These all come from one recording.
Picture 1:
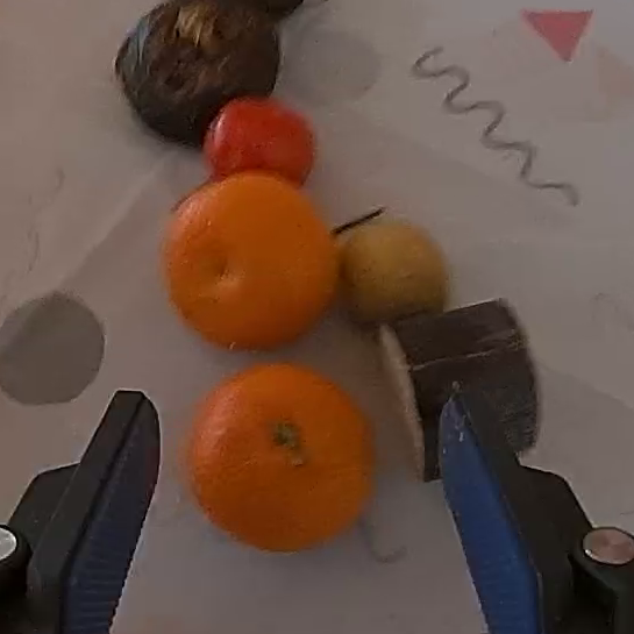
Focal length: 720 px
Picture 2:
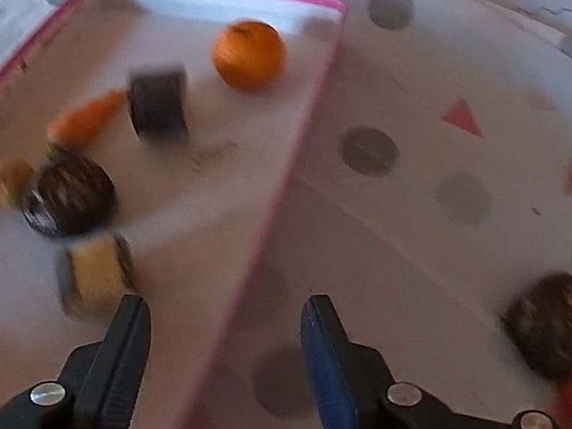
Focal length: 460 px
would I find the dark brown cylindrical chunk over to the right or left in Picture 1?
Right

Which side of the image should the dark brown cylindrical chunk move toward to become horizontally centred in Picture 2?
Right

